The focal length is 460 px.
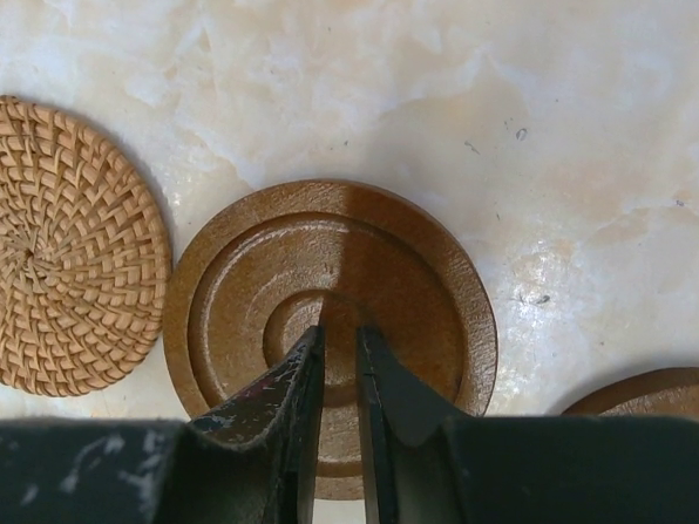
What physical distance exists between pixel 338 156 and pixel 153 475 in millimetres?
122

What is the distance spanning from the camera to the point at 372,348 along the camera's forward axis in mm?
124

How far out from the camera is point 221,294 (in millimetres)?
152

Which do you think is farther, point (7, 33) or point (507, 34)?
point (7, 33)

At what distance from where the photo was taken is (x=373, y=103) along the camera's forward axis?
0.14 meters

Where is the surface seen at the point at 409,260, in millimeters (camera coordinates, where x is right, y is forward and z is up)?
(18, 141, 0)

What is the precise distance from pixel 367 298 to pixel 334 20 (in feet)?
0.28

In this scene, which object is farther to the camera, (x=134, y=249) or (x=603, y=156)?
(x=134, y=249)

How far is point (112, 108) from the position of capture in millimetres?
153

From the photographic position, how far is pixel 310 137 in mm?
145

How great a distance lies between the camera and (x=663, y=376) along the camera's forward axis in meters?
0.14

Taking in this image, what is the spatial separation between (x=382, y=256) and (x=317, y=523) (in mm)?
110

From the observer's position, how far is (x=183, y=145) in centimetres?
15.2

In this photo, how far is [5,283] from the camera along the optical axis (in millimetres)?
167

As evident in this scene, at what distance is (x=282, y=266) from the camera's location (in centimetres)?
14.7

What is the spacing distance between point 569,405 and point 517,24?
118 millimetres

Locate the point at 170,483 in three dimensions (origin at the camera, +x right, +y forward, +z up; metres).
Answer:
(-0.013, 0.033, -0.016)

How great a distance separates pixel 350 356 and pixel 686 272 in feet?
0.35

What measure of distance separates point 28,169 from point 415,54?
0.13 meters

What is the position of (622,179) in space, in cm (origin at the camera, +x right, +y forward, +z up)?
(7.9, 13.3, 2.4)
